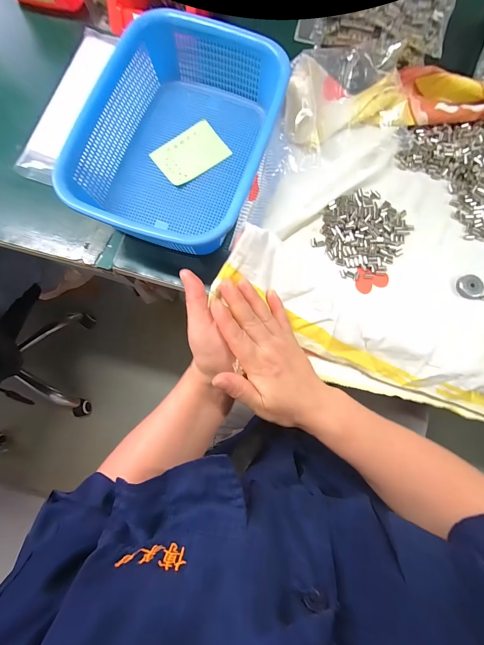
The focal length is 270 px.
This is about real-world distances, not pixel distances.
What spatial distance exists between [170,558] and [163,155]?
17.02 inches

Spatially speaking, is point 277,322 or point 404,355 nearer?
point 277,322

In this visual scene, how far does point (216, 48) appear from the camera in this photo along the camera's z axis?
363mm

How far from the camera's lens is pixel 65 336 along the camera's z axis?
1031mm

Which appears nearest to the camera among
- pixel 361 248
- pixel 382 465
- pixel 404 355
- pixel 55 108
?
pixel 382 465

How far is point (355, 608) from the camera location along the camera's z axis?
15.9 centimetres

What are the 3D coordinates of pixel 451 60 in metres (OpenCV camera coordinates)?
(0.341, -0.426, 0.443)

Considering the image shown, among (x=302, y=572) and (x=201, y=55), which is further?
(x=201, y=55)

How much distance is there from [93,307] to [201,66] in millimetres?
977

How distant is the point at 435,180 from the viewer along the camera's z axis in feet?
1.226

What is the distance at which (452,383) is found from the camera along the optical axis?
32.4 cm

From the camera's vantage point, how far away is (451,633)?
0.138 meters

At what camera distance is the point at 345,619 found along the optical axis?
0.501 ft

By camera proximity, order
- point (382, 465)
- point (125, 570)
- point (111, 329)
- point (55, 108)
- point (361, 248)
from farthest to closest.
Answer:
point (111, 329) → point (55, 108) → point (361, 248) → point (382, 465) → point (125, 570)

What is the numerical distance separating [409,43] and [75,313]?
3.870 ft

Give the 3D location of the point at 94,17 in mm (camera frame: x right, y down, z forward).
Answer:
(-225, -468, 427)

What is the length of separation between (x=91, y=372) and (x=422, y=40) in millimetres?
1288

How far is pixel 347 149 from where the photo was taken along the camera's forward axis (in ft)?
1.226

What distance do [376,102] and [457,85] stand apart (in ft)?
0.342

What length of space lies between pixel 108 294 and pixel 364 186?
108.3cm

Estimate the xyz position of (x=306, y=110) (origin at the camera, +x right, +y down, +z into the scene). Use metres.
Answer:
(0.083, -0.273, 0.353)

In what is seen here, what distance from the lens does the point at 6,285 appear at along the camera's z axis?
0.634 m

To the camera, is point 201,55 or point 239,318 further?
point 201,55
